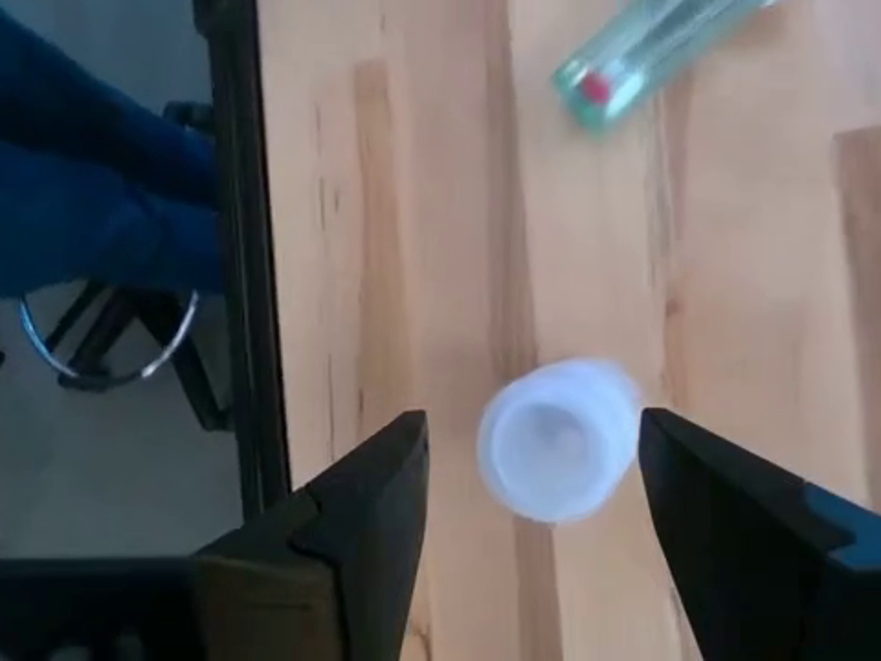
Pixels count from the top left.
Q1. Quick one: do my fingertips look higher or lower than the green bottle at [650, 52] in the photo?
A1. Lower

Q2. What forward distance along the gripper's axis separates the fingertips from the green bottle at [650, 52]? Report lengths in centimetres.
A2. 8.8 cm

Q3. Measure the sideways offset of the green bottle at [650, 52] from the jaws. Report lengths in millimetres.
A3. Right by 35 mm

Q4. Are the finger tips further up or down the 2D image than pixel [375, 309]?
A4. Down

